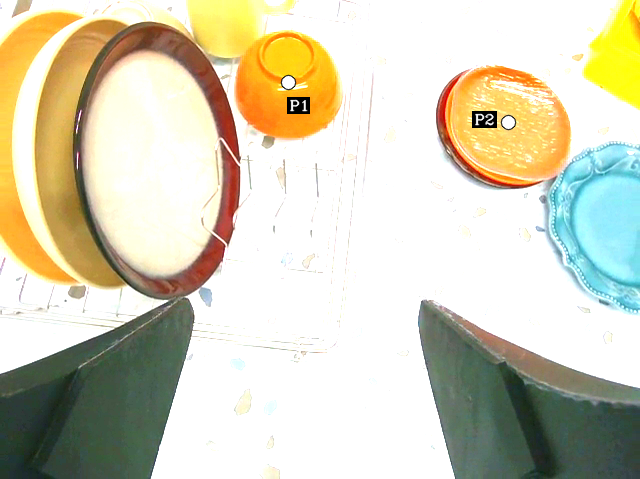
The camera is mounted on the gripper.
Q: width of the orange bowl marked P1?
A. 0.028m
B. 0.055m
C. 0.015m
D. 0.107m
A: D. 0.107m
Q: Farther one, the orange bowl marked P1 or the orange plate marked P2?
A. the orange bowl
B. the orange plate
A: B. the orange plate
